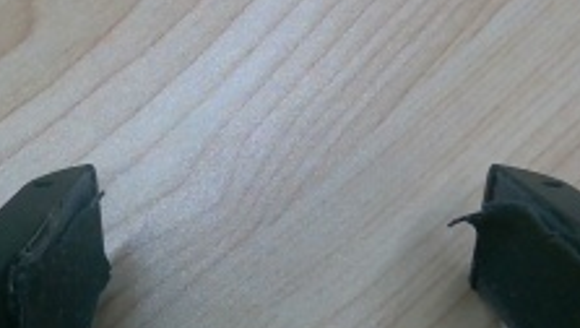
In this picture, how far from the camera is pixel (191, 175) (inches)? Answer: approx. 4.5 in
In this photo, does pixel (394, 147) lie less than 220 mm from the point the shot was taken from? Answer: yes
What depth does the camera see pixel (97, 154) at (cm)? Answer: approx. 11.5 cm
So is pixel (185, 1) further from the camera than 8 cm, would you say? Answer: yes
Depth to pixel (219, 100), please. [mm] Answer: approx. 124 mm
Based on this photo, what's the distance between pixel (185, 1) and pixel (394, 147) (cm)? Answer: approx. 6.2 cm
